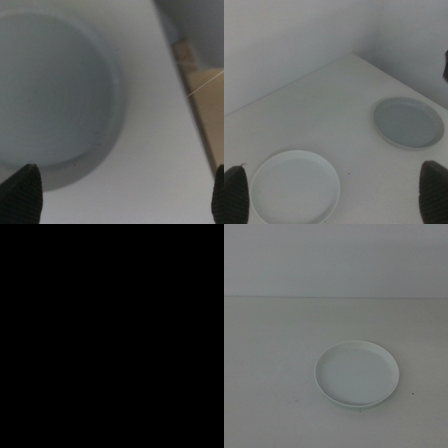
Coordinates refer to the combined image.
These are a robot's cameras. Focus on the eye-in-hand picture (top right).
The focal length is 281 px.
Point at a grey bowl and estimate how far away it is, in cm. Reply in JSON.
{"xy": [408, 122], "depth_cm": 75.4}
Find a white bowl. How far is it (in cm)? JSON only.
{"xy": [294, 185], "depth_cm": 61.5}
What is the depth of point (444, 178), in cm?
9.7
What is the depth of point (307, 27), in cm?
77.4
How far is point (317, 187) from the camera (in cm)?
61.4
